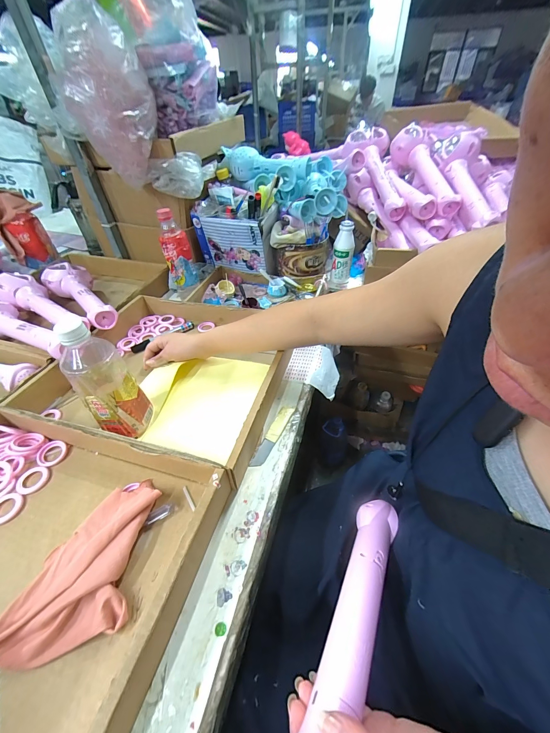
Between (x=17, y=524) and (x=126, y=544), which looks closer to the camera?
(x=126, y=544)

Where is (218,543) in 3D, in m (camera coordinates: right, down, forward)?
(-0.063, 0.200, 0.324)

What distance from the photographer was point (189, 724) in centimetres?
22.8

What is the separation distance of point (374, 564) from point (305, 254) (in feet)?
1.99

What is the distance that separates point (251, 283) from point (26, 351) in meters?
0.50

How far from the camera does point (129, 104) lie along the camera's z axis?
0.51 metres

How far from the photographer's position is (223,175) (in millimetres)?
730

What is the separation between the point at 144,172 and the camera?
0.60 m

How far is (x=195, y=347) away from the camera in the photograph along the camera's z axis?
0.50m

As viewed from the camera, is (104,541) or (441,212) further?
(441,212)

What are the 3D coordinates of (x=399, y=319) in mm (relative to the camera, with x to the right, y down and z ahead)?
(133, -50, 305)

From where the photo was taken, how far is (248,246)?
2.248 feet

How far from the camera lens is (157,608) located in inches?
9.46

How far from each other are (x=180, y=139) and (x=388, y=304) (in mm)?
594

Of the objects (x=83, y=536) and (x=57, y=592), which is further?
(x=83, y=536)

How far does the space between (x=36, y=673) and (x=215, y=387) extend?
13.82 inches

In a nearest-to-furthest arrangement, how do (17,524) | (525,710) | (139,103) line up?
(525,710), (17,524), (139,103)

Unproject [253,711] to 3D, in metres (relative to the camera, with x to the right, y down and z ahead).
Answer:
(-0.024, 0.389, 0.323)

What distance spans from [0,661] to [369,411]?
100.3cm

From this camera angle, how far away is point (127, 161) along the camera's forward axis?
0.57 m

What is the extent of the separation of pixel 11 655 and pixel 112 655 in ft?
0.29

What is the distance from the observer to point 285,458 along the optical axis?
0.40 metres

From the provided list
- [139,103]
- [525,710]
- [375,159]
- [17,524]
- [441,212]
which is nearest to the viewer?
[525,710]
